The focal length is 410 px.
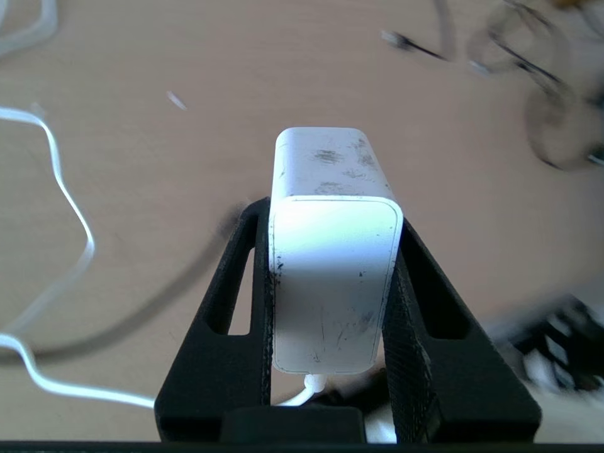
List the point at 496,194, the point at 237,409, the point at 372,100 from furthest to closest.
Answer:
the point at 496,194
the point at 372,100
the point at 237,409

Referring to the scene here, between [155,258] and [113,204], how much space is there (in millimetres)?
58

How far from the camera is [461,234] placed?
0.570 m

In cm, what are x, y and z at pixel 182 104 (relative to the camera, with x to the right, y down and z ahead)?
(-11.1, -11.4, 37.6)

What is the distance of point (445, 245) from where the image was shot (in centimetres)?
55.2

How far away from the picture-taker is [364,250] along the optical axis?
97 mm

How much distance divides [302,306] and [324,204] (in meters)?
0.030

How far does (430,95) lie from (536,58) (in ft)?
0.884

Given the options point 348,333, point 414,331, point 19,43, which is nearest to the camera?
point 414,331

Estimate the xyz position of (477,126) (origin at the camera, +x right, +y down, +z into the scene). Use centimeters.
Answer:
(25.0, -14.3, 59.4)

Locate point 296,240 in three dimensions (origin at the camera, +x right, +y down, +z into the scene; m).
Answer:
(-0.002, 0.003, 0.095)

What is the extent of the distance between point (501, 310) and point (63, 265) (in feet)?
1.893

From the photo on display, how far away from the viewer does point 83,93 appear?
333 millimetres

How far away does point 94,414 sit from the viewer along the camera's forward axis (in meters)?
0.325

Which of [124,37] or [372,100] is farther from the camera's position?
[372,100]

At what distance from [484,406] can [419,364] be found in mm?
14

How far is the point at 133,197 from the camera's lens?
1.145 feet

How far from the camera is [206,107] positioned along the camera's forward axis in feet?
1.271

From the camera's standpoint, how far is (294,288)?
0.335ft

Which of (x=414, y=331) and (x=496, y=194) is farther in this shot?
(x=496, y=194)

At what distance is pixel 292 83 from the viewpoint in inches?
17.20

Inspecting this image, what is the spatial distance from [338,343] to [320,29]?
1.404 feet

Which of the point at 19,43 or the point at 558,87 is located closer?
the point at 19,43
